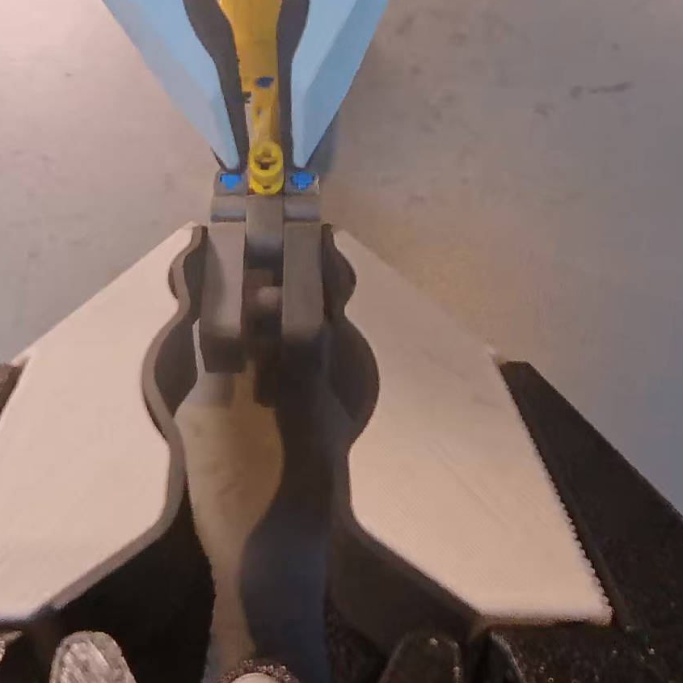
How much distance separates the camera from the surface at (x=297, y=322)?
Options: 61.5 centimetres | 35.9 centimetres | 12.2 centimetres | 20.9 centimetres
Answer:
12.2 centimetres
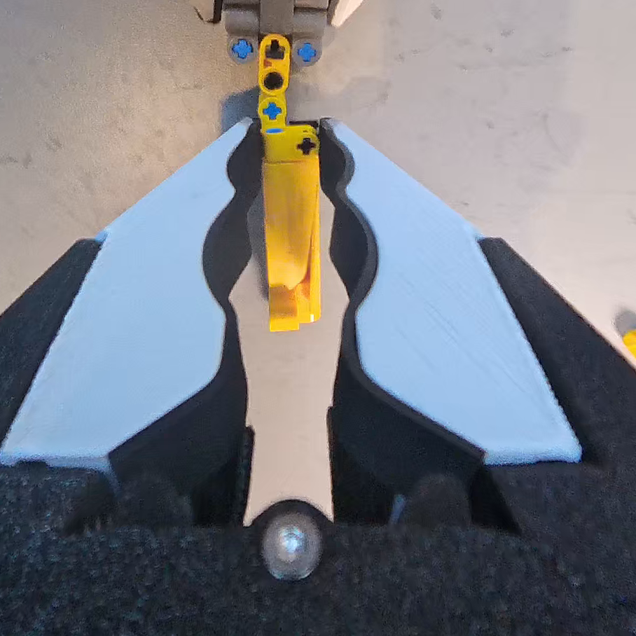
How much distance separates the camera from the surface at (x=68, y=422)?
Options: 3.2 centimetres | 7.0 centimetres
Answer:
7.0 centimetres
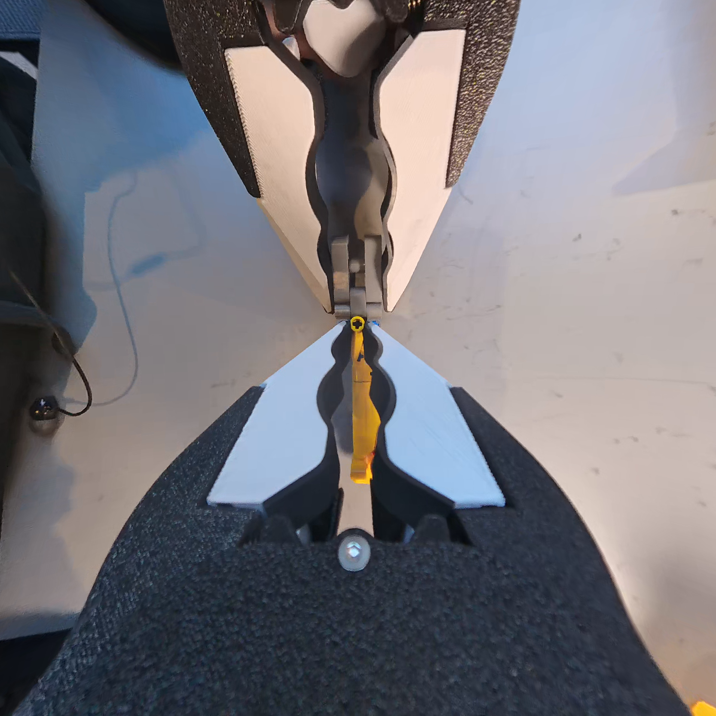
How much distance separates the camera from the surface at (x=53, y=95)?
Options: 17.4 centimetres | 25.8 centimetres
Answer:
17.4 centimetres
